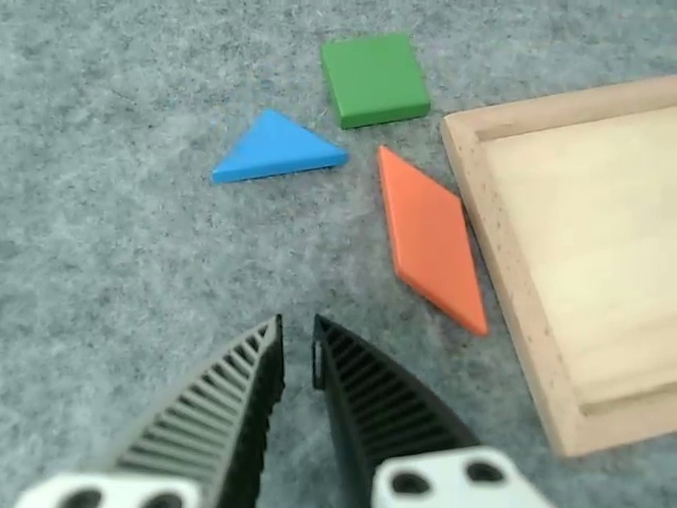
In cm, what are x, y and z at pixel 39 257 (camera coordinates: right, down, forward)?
(-9.3, 0.3, 15.7)

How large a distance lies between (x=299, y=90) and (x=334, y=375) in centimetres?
11.2

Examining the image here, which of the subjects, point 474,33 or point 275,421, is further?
point 474,33

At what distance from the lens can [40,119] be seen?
17.4 centimetres

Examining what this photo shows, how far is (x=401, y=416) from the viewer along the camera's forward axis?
0.302 ft

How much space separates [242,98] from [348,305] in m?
0.085

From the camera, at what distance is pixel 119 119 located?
17.5 cm

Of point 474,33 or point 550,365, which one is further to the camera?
point 474,33

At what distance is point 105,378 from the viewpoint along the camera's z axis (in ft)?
0.478

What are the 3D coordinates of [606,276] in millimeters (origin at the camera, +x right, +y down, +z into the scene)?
(89, 9, 155)

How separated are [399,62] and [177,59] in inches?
3.27

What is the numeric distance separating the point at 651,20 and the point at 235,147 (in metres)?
0.177

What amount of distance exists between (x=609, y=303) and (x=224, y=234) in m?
0.125

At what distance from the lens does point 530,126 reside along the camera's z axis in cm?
17.4

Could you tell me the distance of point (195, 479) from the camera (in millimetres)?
77

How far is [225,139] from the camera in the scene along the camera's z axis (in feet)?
0.560

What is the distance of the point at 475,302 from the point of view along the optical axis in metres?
0.146

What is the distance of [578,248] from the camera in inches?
6.23

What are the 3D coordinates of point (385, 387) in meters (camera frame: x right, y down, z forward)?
(0.012, 0.028, 0.098)

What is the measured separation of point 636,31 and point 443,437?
0.630ft
